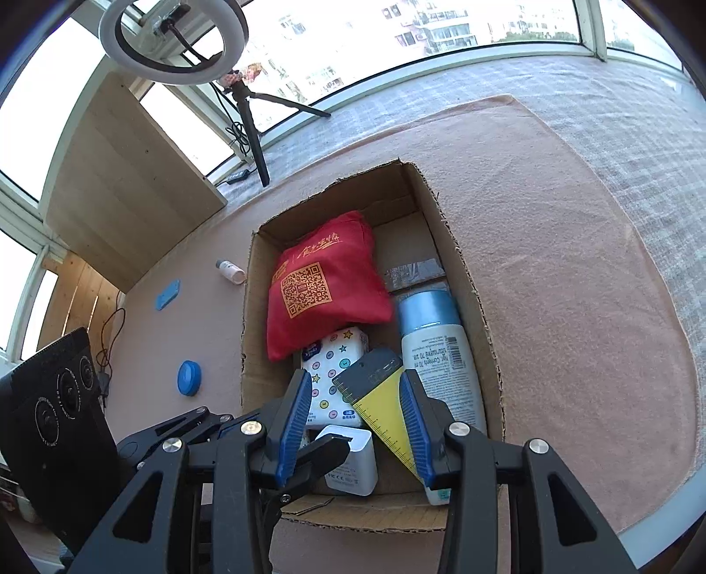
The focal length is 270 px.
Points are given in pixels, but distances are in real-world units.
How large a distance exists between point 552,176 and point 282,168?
412mm

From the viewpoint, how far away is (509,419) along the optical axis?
15.7cm

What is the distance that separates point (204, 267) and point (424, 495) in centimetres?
44.5

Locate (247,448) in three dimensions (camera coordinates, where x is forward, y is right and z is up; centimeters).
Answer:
(6.7, -3.1, -4.1)

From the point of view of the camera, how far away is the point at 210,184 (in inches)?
17.16

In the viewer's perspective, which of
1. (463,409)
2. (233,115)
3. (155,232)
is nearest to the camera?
(463,409)

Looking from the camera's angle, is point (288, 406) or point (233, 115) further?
point (233, 115)

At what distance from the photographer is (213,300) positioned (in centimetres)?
36.0

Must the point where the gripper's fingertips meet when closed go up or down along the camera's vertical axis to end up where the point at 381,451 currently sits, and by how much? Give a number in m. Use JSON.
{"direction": "down", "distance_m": 0.073}

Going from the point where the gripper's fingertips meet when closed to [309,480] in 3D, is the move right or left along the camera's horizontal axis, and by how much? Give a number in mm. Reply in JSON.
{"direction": "left", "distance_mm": 20}

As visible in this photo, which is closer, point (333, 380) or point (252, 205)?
point (333, 380)

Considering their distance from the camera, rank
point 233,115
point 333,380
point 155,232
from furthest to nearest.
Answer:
point 155,232 > point 233,115 > point 333,380

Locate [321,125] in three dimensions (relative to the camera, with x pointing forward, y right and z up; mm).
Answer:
(435, -62, 345)

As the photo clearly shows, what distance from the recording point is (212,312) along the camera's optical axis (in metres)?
0.352

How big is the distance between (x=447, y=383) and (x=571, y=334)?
0.109 m

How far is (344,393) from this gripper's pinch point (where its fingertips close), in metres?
0.055

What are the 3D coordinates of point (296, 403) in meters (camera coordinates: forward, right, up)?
(0.093, -0.021, -0.035)

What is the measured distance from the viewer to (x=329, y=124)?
0.425 metres

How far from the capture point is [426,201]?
0.202m

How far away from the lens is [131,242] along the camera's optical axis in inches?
19.73

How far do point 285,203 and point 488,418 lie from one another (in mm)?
359

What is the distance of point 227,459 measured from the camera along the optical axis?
0.061m

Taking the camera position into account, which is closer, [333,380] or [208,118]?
[333,380]

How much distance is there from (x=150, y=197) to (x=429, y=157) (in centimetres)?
53.8

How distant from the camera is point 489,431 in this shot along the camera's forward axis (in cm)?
13.8

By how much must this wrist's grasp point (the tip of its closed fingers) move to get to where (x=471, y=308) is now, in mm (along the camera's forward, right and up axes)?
(24, 69, 35)
